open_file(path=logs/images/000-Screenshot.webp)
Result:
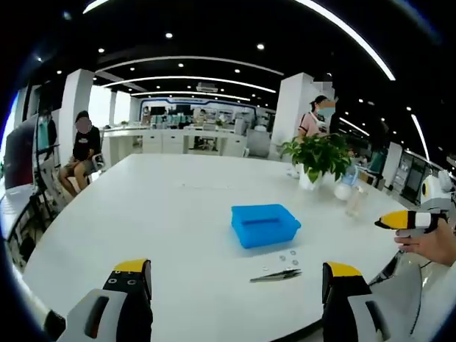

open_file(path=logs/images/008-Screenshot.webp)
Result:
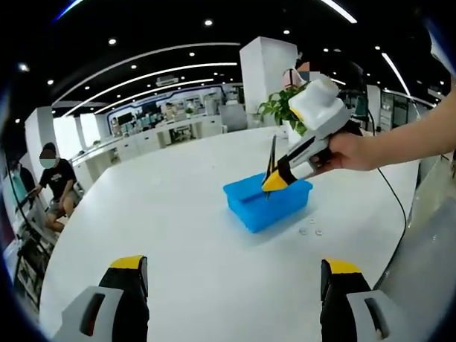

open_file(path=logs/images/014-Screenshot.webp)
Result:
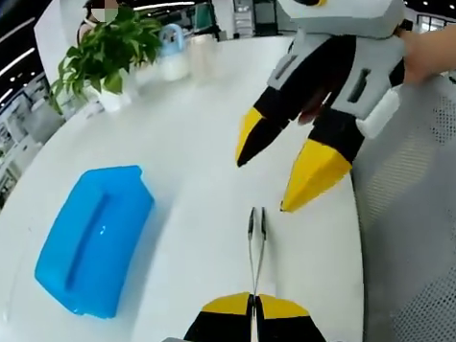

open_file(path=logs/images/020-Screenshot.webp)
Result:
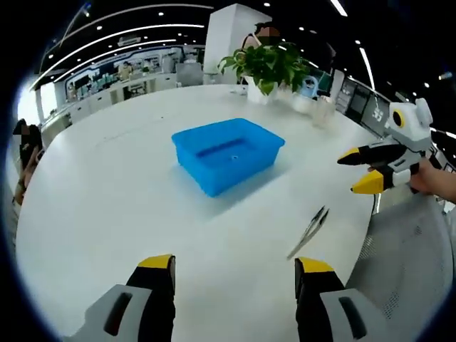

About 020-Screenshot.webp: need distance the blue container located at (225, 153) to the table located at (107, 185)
24.8 cm
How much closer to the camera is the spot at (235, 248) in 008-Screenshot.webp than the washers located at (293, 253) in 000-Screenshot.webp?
7.6 cm
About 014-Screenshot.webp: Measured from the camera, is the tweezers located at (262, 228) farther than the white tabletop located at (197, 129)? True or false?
false
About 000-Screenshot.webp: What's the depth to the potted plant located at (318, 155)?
63.0 cm
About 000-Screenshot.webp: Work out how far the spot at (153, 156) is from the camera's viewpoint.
103.4 cm
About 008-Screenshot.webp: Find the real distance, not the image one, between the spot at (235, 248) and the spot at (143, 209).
29.9 cm
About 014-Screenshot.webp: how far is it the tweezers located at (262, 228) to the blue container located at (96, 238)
21.8 cm
